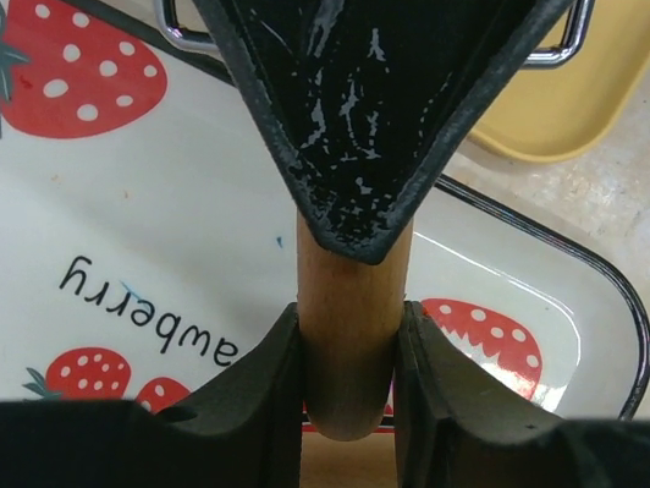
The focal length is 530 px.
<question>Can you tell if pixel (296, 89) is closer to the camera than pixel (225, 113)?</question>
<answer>yep</answer>
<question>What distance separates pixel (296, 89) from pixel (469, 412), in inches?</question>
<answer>around 2.1 inches</answer>
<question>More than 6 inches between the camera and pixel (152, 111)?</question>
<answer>yep</answer>
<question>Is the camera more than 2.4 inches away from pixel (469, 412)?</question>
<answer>yep</answer>
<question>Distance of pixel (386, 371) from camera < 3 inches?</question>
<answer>nope</answer>
